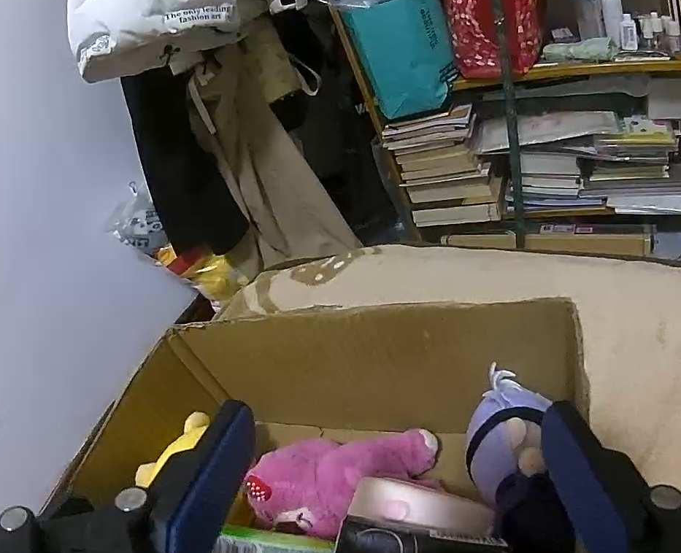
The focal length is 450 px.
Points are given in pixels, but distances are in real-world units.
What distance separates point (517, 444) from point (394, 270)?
0.931 feet

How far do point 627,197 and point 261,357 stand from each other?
2.886 feet

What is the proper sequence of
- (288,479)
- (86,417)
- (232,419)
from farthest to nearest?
(86,417) > (288,479) > (232,419)

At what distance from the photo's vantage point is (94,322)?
103.7cm

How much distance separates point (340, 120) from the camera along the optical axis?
1054 millimetres

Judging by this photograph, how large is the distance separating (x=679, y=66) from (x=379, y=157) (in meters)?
0.682

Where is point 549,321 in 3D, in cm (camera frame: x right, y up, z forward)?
(9.1, -2.0, 18.2)

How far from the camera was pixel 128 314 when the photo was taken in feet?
3.666

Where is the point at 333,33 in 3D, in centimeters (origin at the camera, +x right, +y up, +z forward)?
(-3.3, 58.7, 98.2)

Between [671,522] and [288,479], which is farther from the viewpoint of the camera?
[288,479]

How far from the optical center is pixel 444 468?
0.794 feet

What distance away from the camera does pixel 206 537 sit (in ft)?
0.253

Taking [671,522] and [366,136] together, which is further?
[366,136]

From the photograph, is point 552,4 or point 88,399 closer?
point 552,4

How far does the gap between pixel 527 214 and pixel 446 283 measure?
65.2cm

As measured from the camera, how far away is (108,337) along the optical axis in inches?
42.22

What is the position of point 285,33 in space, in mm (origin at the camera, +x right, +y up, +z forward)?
(-142, 559, 928)

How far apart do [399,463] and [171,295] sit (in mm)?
1115

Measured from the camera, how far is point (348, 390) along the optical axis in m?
0.258

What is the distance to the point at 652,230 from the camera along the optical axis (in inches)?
32.12

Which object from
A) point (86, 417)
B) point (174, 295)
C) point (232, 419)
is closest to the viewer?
point (232, 419)

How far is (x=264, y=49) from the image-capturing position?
886 millimetres

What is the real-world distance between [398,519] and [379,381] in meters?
0.091
